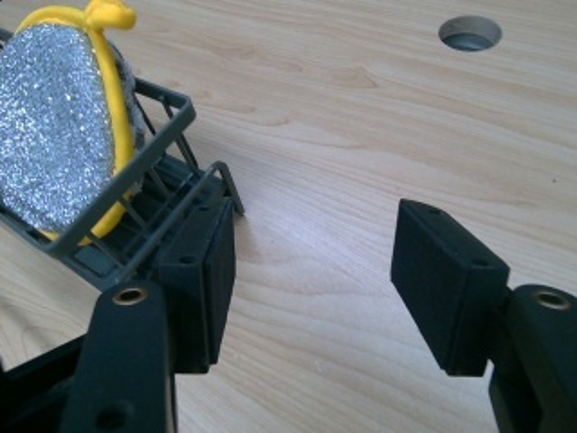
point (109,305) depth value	0.07 m
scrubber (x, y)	(54,136)
